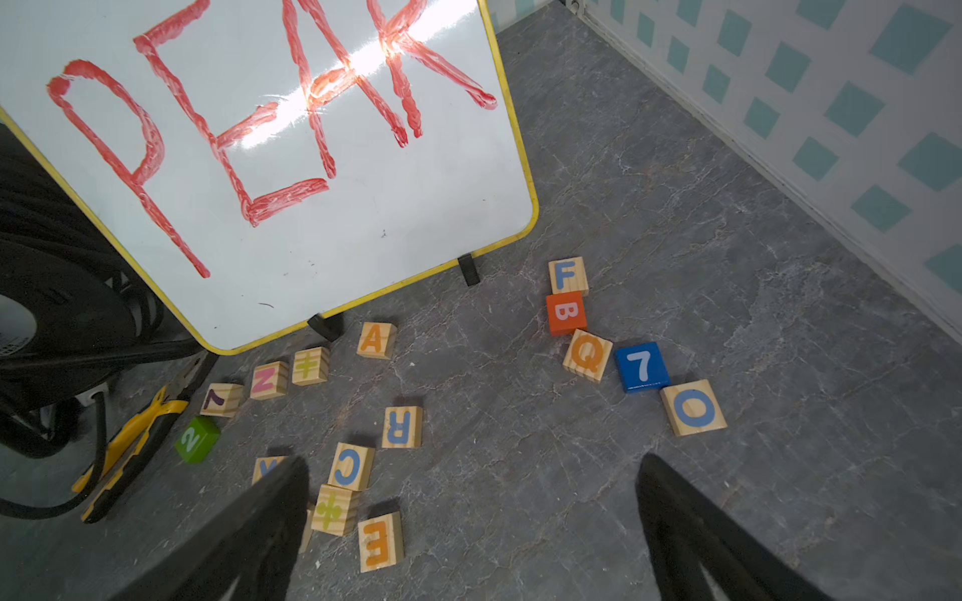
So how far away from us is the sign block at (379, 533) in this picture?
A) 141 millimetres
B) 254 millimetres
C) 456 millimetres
B
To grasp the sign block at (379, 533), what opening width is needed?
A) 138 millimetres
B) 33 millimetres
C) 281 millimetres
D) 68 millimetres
B
